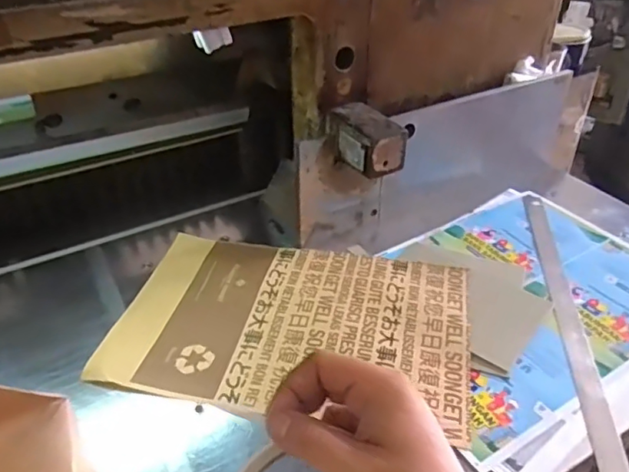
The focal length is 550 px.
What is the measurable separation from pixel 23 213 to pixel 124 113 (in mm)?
226

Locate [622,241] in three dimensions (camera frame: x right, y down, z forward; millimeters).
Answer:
(441, 8, 784)

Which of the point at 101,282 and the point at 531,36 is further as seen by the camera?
the point at 531,36

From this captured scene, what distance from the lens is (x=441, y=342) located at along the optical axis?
0.65m

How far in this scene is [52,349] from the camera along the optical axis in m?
0.66

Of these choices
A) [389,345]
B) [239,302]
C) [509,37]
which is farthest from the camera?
[509,37]

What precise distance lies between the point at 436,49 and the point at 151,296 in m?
0.51

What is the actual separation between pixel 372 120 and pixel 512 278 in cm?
28.4

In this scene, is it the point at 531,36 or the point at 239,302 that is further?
the point at 531,36

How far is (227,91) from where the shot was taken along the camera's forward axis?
29.82 inches

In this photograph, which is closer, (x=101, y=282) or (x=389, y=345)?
(x=389, y=345)

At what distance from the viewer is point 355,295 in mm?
704

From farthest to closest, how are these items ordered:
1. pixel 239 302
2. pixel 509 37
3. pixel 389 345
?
pixel 509 37 → pixel 239 302 → pixel 389 345

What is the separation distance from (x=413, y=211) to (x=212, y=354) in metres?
0.38

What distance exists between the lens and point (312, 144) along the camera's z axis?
694mm

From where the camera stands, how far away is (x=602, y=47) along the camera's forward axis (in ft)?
5.50

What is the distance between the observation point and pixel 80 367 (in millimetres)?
631

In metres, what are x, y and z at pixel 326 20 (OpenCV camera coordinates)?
(0.015, -0.258, 0.651)

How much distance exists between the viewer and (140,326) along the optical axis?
67.4 cm

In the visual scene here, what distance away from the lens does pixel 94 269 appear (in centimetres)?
74.9

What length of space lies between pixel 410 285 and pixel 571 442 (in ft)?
0.84

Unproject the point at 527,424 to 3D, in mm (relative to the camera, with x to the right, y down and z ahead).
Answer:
(219, 194, 565)

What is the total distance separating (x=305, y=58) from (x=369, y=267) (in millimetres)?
286
